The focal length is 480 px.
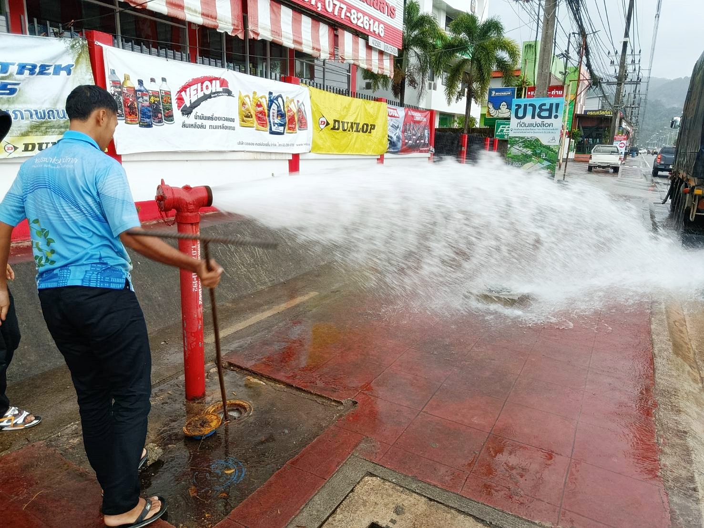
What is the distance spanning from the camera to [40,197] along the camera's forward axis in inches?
79.4

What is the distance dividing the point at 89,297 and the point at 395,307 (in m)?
3.96

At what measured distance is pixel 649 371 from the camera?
162 inches

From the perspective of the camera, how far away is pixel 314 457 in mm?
2848

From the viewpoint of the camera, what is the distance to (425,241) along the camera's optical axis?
9.58 m

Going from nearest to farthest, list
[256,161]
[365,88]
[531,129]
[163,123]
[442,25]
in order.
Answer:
[163,123]
[256,161]
[531,129]
[365,88]
[442,25]

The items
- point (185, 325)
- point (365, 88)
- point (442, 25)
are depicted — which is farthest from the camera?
point (442, 25)

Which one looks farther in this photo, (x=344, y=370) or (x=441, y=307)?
(x=441, y=307)

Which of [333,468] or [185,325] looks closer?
[333,468]

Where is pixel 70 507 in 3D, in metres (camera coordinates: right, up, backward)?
(-1.42, -1.23, -2.42)

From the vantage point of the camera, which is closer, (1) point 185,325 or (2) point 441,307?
(1) point 185,325

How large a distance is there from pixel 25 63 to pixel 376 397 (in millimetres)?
5008

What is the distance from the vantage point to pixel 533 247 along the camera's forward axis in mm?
9016

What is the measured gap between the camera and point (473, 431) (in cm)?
317

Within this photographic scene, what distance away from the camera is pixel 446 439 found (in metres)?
3.08

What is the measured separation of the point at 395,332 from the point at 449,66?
67.5 ft

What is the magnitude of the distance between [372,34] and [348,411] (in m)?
12.6

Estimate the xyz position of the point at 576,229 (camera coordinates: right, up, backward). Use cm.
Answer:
(459, 69, -977)

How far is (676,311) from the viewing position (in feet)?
19.1

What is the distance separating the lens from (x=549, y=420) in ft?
10.9

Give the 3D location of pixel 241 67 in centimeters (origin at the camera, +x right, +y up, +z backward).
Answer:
(-280, 500, -1220)

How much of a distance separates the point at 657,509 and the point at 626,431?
0.74 metres

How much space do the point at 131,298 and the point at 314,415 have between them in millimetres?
1644
